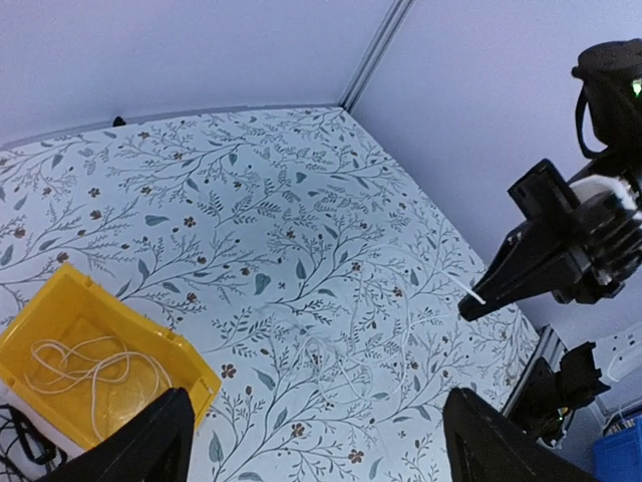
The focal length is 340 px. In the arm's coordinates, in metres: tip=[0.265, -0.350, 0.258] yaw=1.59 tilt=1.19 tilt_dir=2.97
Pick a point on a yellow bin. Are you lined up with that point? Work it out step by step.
Yellow bin: at (72, 311)
Going straight down, the gripper lands at: (205, 448)
Error right in the image ≈ -0.157 m
Error up in the image ≈ 0.098 m
Image right, in the arm's axes = (cos(yaw), sin(yaw)) = (cos(1.59), sin(1.59)) = (-0.019, 1.000)
Image up, in the arm's axes = (-sin(yaw), cos(yaw)) = (-1.000, -0.019)
Move = error right × image right + error up × image up = -0.157 × (-0.019, 1.000) + 0.098 × (-1.000, -0.019) = (-0.095, -0.159) m
New position = tip + move = (0.265, -0.350) + (-0.095, -0.159) = (0.170, -0.509) m
Distance to move = √((-0.095)² + (-0.159)²) = 0.185 m
Lined up (within 0.02 m)? 0.185 ≥ 0.02, so no
